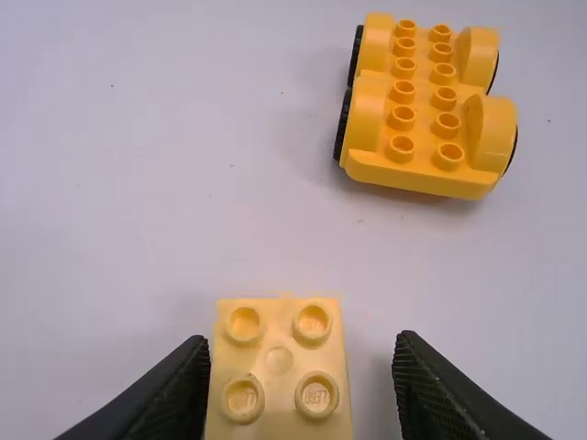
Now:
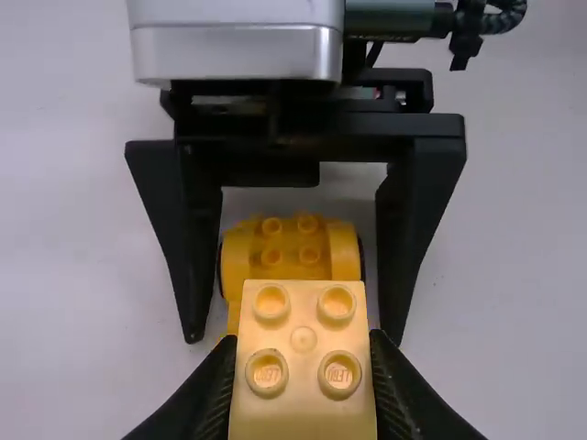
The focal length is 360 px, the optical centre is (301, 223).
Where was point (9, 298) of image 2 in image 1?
[137, 56]
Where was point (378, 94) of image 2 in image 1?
out of view
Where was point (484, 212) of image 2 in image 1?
out of view
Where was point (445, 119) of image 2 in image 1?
moved
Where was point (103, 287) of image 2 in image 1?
[223, 65]
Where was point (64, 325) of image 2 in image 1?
[186, 83]
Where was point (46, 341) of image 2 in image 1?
[170, 90]
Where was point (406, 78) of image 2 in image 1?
moved
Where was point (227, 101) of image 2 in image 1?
out of view
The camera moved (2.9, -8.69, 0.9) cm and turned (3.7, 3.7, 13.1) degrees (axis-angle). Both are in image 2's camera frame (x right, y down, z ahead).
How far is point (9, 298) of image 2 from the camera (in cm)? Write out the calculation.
Same point in image 1: (137, 56)
Lens distortion: small
Corrected for the turn = (137, 56) rotated by (-3.7, -3.7, -13.1) degrees = (81, 122)
Shift in y = 122 - 298 = -176 px
Pixels from centre = 122 - 223 = -101 px
Depth = (focal length · move down - pixels from centre · move ahead) / shift = (360 · (-8.69) - (-101) · 0.9) / (-176) = (-3128.4 - (-90.9)) / (-176) = -3037.5 / (-176) = 17.3 cm
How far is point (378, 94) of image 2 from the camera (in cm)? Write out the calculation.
Same point in image 1: out of view, so can't triangulate
Estimated depth ≈ 13.2 cm
